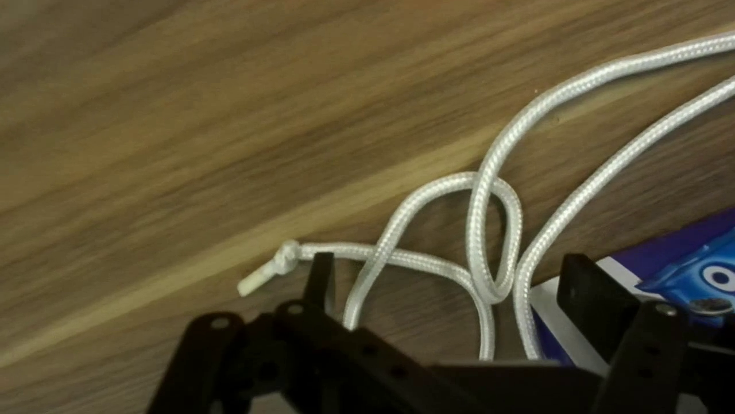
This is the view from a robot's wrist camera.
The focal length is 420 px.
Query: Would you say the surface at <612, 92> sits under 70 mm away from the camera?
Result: no
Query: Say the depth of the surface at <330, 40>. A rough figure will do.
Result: I'd estimate 148 mm.
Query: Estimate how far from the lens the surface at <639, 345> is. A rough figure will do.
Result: It's roughly 93 mm from the lens.
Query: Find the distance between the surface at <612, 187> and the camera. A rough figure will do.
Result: 185 mm or so.
